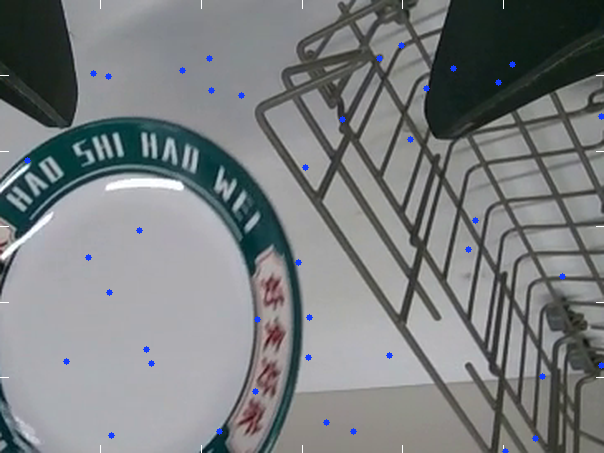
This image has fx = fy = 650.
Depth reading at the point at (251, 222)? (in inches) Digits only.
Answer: 11.7
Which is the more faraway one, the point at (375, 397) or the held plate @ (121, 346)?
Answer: point at (375, 397)
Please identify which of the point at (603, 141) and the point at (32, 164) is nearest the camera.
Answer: point at (32, 164)
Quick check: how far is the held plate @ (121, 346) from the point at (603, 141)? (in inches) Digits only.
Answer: 14.5
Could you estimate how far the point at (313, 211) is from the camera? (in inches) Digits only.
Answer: 25.6
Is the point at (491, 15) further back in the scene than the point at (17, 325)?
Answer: nope
